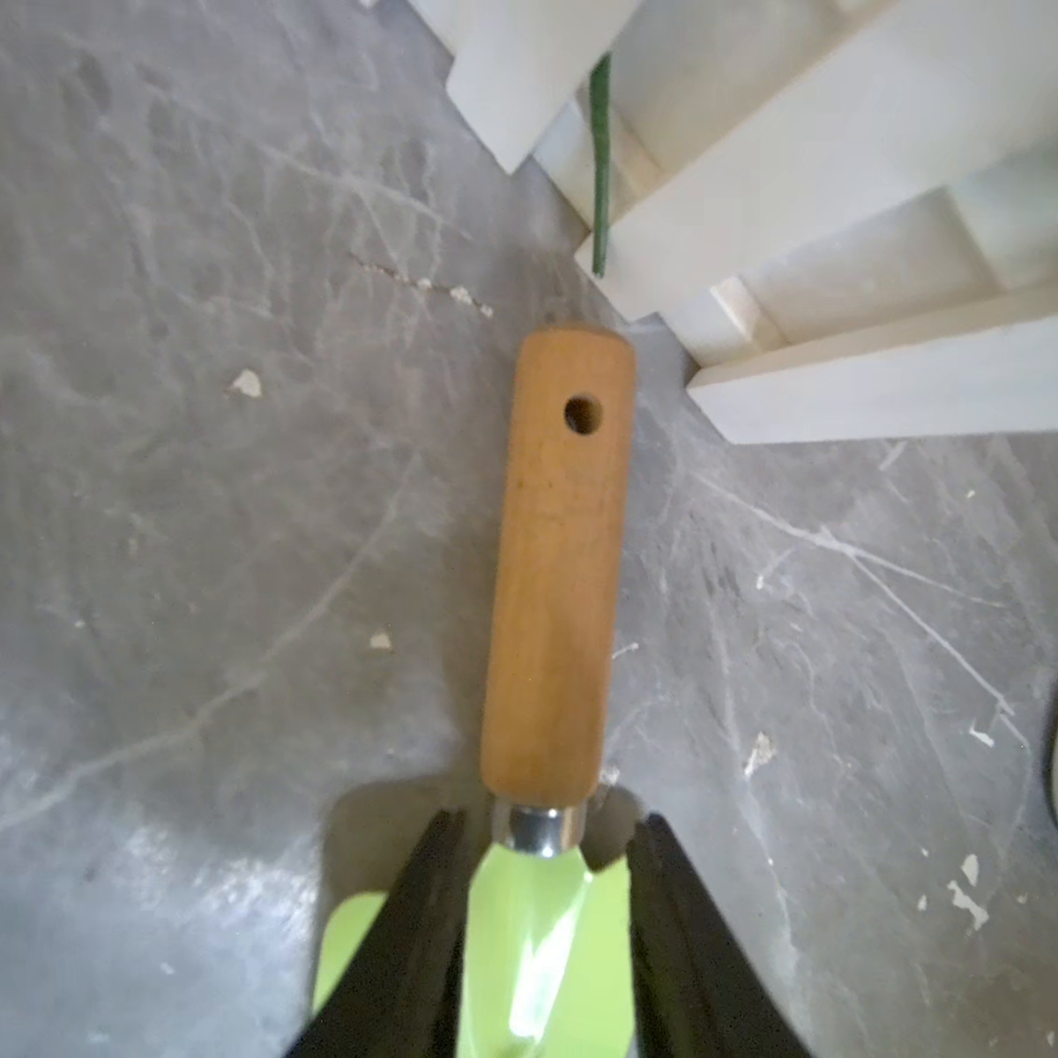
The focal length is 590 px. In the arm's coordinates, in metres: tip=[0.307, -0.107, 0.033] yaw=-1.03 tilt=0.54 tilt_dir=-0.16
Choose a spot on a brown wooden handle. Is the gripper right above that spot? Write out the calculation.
Brown wooden handle: pixel (572, 406)
Where the gripper would land: (518, 817)
Offset right in the picture ≈ 0.012 m
Offset up in the picture ≈ 0.068 m
Picture right, in the arm's axes = (cos(yaw), sin(yaw)) = (cos(-1.03), sin(-1.03)) = (0.515, -0.857)
Picture up, in the arm's axes = (-sin(yaw), cos(yaw)) = (0.857, 0.515)
Move = offset right × picture right + offset up × picture up = 0.012 × (0.515, -0.857) + 0.068 × (0.857, 0.515) = (0.064, 0.025) m
Target = tip + move = (0.307, -0.107) + (0.064, 0.025) = (0.371, -0.082) m
Distance to move = √(0.064² + 0.025²) = 0.069 m
Lined up (within 0.02 m)? 0.069 ≥ 0.02, so no
